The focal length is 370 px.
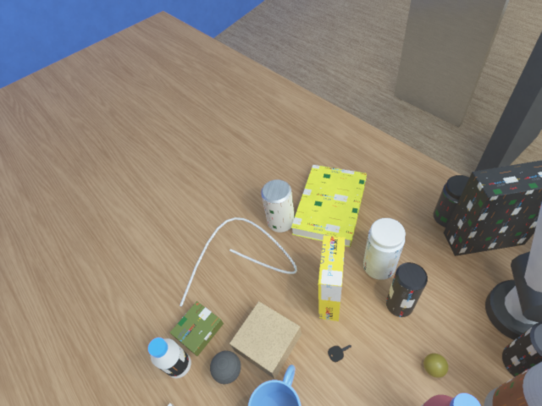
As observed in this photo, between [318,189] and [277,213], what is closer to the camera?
[277,213]

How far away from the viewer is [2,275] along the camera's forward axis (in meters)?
0.89

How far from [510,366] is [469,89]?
182.9 cm

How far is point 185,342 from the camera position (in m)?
0.71

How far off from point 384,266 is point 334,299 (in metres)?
0.14

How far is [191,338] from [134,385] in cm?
13.7

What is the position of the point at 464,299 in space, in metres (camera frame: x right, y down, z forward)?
(0.383, 0.192, 0.732)

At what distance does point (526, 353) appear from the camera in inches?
22.92

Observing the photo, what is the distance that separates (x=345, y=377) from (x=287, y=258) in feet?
0.89

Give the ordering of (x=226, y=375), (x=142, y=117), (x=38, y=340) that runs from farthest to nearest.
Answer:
(x=142, y=117) > (x=38, y=340) > (x=226, y=375)

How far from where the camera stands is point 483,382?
64.2 cm

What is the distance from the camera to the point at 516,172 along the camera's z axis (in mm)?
654

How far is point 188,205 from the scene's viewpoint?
96.1 cm

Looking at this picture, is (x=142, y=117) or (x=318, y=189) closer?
(x=318, y=189)

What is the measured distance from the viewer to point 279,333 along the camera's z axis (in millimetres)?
684

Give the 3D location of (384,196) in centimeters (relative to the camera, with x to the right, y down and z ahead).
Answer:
(27.7, -1.6, 90.7)

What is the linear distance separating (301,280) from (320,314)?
97 mm

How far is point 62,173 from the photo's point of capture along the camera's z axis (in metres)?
1.09

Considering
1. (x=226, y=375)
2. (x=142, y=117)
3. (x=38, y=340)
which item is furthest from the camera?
(x=142, y=117)

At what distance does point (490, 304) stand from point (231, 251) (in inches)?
21.03

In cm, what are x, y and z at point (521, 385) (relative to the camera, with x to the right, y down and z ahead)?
(34.2, 24.9, 50.5)

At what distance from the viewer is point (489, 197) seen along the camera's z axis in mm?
630

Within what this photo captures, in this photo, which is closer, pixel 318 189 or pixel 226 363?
pixel 226 363
